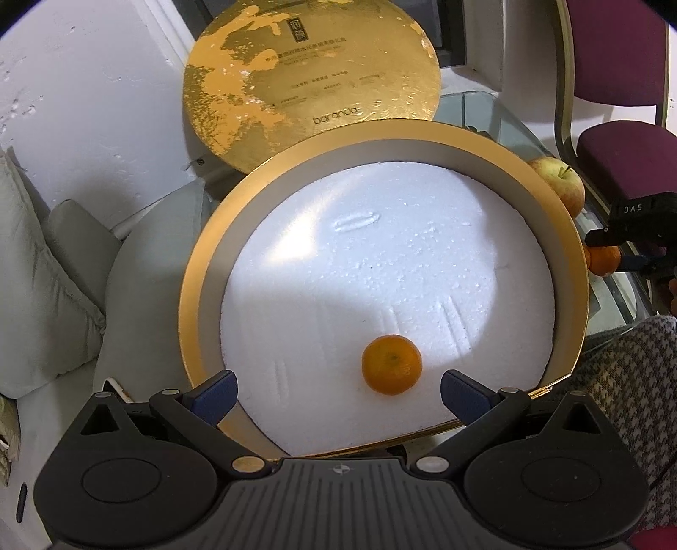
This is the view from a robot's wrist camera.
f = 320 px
### Which is farther from the spot the photo was taken from, the point at [102, 377] or the point at [492, 82]? Return JSON.
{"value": "point at [492, 82]"}

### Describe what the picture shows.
A gripper's two jaws are held over a round gold-rimmed box with a white lining and an orange fruit inside, with a gold lid behind it, a grey sofa on the left, and an apple and a maroon chair on the right.

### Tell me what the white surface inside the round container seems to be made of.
White foam

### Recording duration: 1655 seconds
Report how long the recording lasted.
The recording lasted 1655 seconds.

### If I'm looking through this camera, how far away is the round box seen at [194, 271]? In cm, please. Return JSON.
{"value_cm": 28.9}

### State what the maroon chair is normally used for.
It is normally used for sitting on.

